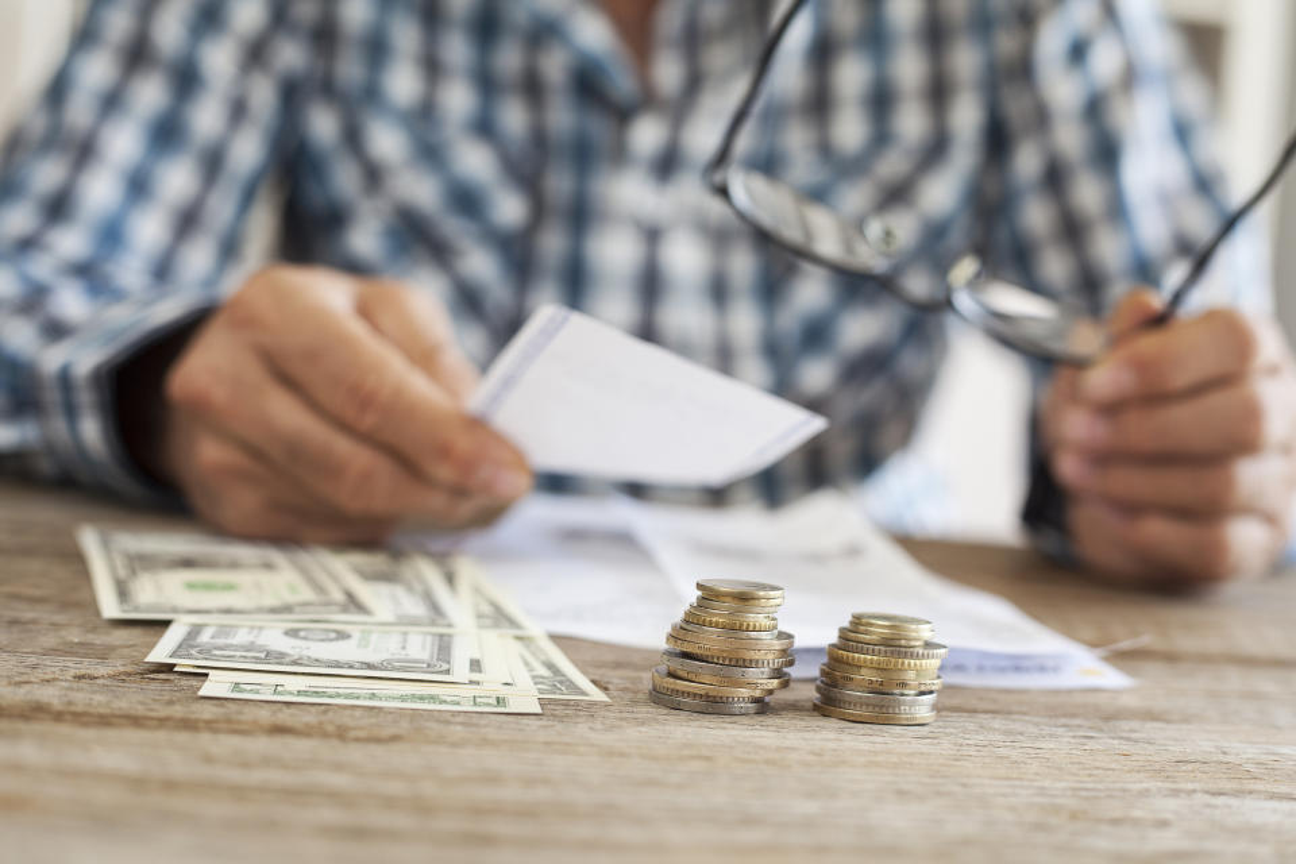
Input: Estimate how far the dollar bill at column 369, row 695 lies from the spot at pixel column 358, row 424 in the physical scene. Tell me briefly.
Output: 31.1 centimetres or so.
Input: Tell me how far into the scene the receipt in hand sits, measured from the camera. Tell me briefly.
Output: 84.8 centimetres or so.
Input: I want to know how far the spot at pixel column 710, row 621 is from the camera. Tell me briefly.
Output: 67.5 centimetres.
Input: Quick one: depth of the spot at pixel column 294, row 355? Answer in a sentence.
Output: It's about 94.7 centimetres away.
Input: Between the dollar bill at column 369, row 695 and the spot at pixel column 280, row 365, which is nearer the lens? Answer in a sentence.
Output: The dollar bill at column 369, row 695 sits closer.
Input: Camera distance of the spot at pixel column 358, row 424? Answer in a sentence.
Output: The camera is 92.8 centimetres from the spot at pixel column 358, row 424.
